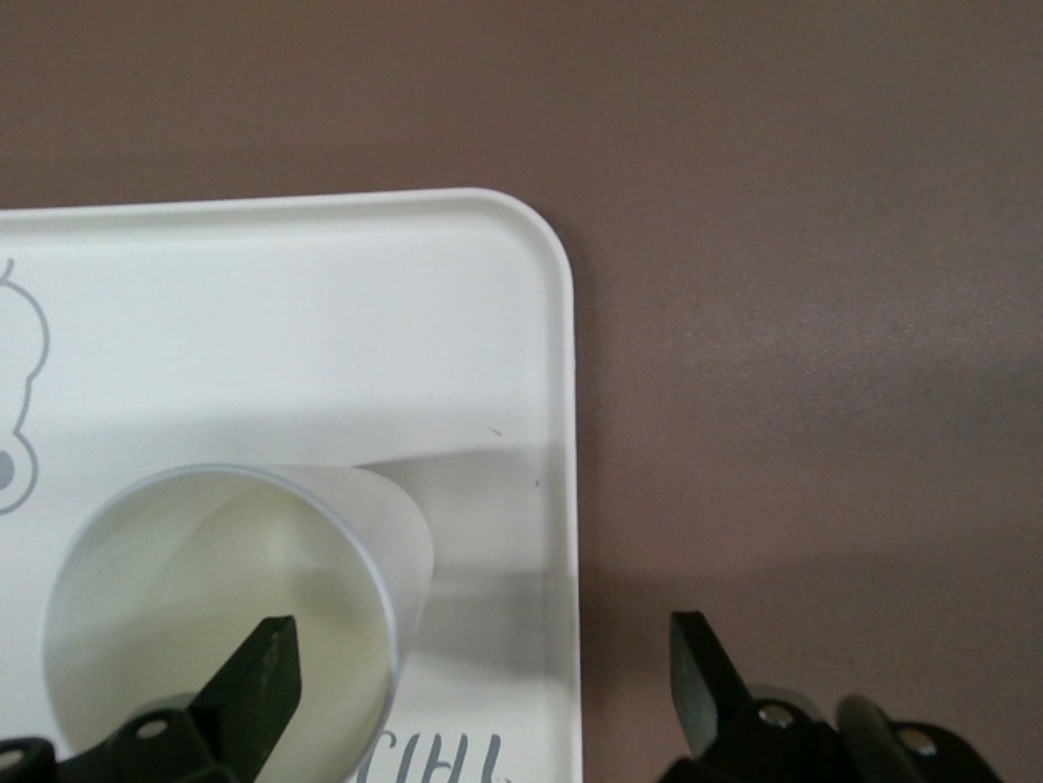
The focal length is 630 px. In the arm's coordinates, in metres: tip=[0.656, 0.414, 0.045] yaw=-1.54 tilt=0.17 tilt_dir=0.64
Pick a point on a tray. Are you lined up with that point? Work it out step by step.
Tray: at (385, 333)
Where the gripper would land: (504, 579)
Offset right in the image: about -0.039 m
Offset up in the image: about 0.081 m
Image right, in the arm's axes = (cos(yaw), sin(yaw)) = (cos(-1.54), sin(-1.54)) = (0.031, -1.000)
Image up, in the arm's axes = (-sin(yaw), cos(yaw)) = (1.000, 0.031)
Move = offset right * image right + offset up * image up = -0.039 * (0.031, -1.000) + 0.081 * (1.000, 0.031) = (0.080, 0.042) m
Target = tip + move = (0.656, 0.414) + (0.080, 0.042) = (0.736, 0.456) m
Length of the move = sqrt(0.080^2 + 0.042^2) = 0.090 m
Lined up (within 0.02 m)? 0.090 >= 0.02, so no
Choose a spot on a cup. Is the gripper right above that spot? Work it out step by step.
Cup: at (204, 550)
Where the gripper would land: (504, 579)
Offset right in the image: about -0.083 m
Offset up in the image: about 0.017 m
Image right, in the arm's axes = (cos(yaw), sin(yaw)) = (cos(-1.54), sin(-1.54)) = (0.031, -1.000)
Image up, in the arm's axes = (-sin(yaw), cos(yaw)) = (1.000, 0.031)
Move = offset right * image right + offset up * image up = -0.083 * (0.031, -1.000) + 0.017 * (1.000, 0.031) = (0.014, 0.084) m
Target = tip + move = (0.656, 0.414) + (0.014, 0.084) = (0.670, 0.498) m
Length of the move = sqrt(0.014^2 + 0.084^2) = 0.085 m
Lined up (within 0.02 m)? 0.085 >= 0.02, so no
